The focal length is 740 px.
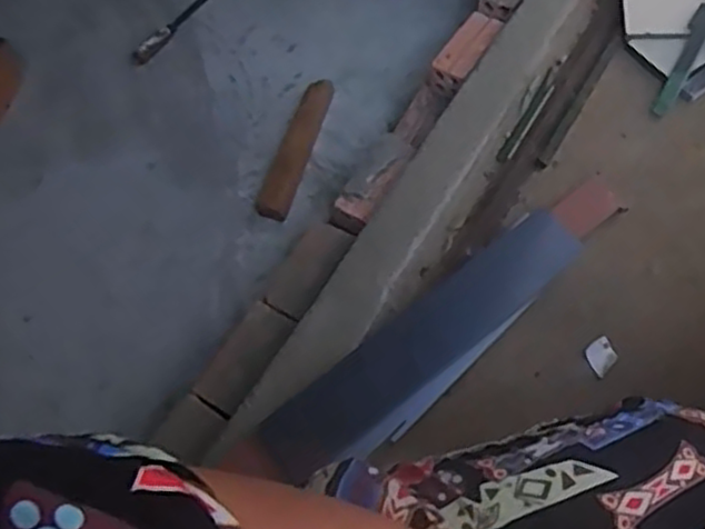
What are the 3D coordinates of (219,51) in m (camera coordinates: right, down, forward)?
(-0.298, -0.481, 1.656)

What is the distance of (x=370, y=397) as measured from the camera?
3.476 ft

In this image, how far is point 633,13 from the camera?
1.333m

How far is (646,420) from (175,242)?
1.139 meters

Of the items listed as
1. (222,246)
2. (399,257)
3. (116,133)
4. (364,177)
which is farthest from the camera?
(116,133)

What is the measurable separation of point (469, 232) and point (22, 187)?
97.5 cm

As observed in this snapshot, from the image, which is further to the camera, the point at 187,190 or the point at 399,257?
the point at 187,190

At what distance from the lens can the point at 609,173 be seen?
3.970 ft

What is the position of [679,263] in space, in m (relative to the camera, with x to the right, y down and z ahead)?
(0.514, -0.001, 1.135)

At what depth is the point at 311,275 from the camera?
4.003ft

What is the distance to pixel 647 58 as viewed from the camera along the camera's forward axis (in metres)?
1.299

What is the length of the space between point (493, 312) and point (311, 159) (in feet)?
1.918

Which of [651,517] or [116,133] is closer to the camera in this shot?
[651,517]

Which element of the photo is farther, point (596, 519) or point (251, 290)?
point (251, 290)

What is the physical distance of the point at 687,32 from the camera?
1290mm

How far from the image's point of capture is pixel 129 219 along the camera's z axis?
154.6cm

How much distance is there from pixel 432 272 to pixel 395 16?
0.704 meters

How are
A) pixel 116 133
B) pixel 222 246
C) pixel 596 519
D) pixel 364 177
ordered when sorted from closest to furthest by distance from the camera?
pixel 596 519 → pixel 364 177 → pixel 222 246 → pixel 116 133

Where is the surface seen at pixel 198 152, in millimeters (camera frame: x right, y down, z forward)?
(-319, -235, 1557)

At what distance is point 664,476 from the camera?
0.496 m

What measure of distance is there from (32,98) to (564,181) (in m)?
1.147

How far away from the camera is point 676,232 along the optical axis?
1160 mm

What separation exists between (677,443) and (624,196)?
0.749 metres
